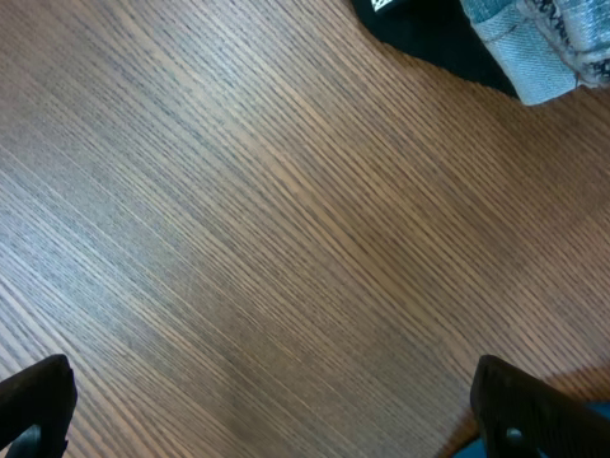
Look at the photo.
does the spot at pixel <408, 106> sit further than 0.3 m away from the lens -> no
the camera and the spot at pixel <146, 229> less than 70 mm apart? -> no
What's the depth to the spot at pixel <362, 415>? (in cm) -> 19.2
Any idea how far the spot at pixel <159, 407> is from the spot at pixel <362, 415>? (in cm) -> 9.8
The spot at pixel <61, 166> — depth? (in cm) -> 18.0
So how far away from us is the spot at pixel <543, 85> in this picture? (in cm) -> 13.1
